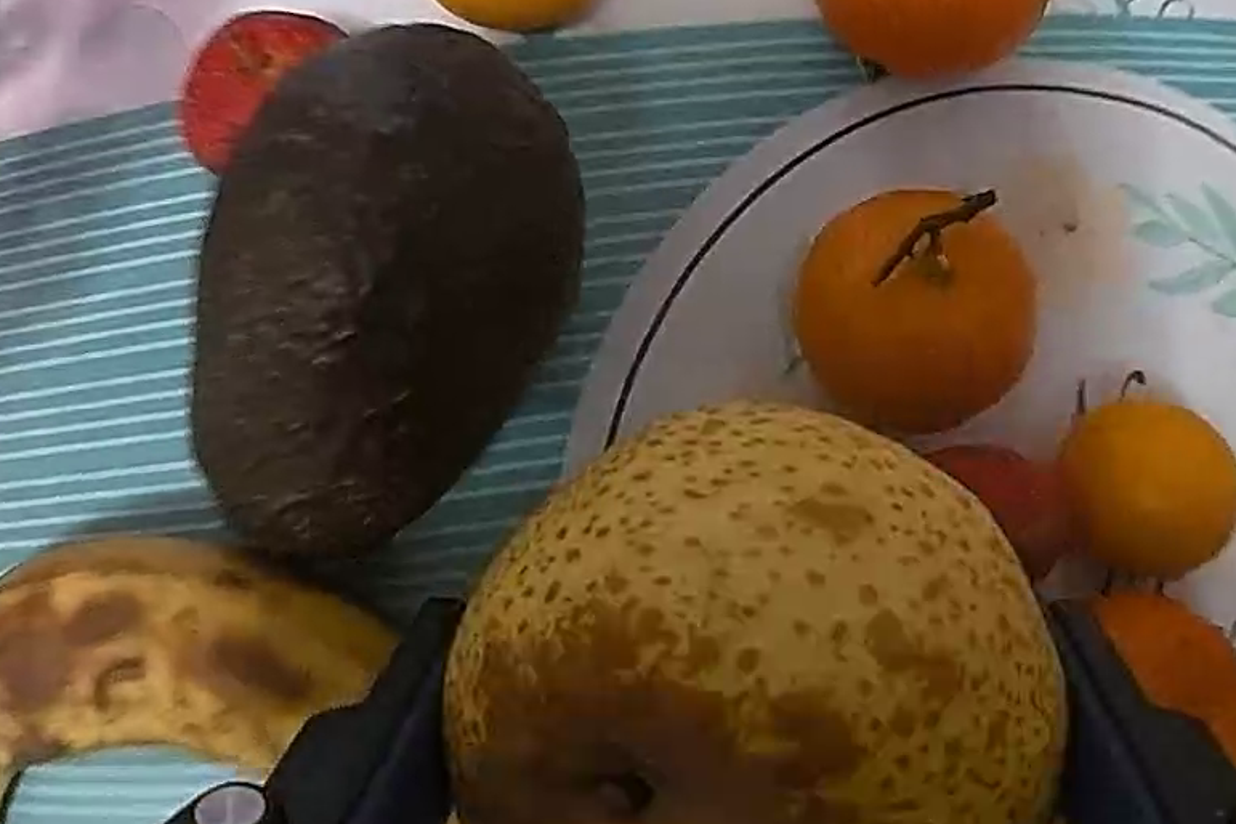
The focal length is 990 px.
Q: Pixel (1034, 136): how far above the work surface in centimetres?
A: 0.0 centimetres.
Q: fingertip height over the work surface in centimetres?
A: 3.5 centimetres.
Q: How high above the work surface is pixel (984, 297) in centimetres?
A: 3.2 centimetres.
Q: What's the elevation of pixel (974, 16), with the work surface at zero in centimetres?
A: 2.8 centimetres.
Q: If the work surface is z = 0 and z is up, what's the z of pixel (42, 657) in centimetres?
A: 3.5 centimetres.
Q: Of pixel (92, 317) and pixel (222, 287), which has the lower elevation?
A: Pixel (92, 317).
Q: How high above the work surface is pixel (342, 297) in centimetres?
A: 4.9 centimetres.
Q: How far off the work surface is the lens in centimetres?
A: 16.8 centimetres.
